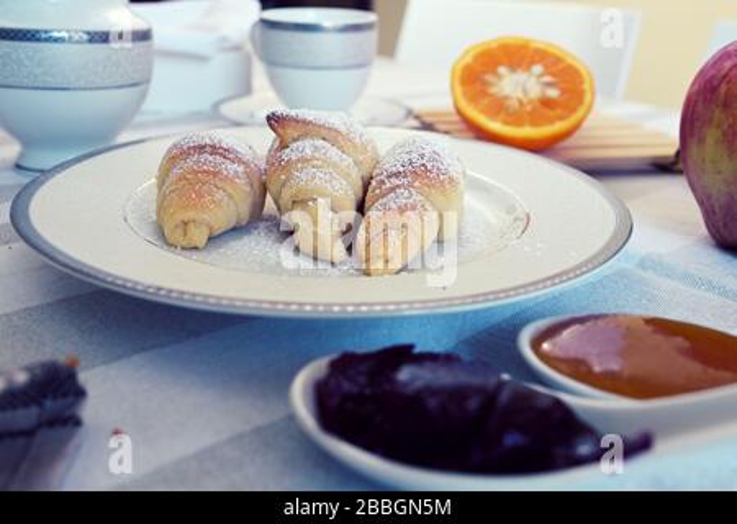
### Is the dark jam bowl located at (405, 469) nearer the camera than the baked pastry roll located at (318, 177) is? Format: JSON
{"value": true}

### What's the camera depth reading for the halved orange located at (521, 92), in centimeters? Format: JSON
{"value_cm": 71.1}

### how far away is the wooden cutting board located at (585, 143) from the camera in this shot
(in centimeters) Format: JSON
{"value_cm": 70.0}

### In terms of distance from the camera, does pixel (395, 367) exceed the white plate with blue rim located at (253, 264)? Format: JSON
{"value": false}

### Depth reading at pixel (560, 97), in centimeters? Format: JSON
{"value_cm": 70.8}

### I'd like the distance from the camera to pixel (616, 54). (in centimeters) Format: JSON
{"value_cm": 98.9}

